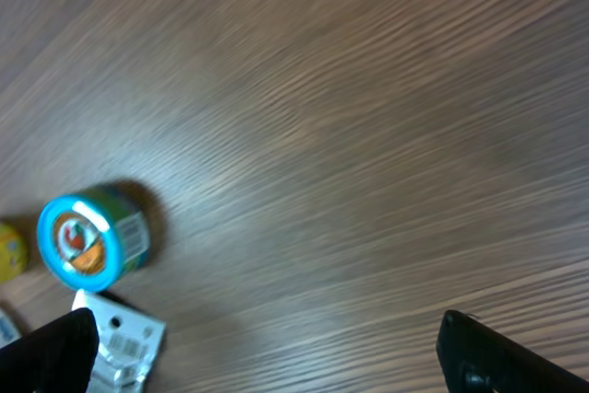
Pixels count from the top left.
**Under 280 millimeters from my fingertips to the small printed barcode @ x=133, y=224?**
yep

**How far back from the lens is the teal-lidded can, in millimeters?**
240

**From the jaws, how far left or right is the teal-lidded can, in millimeters? Count left as positive.**
120

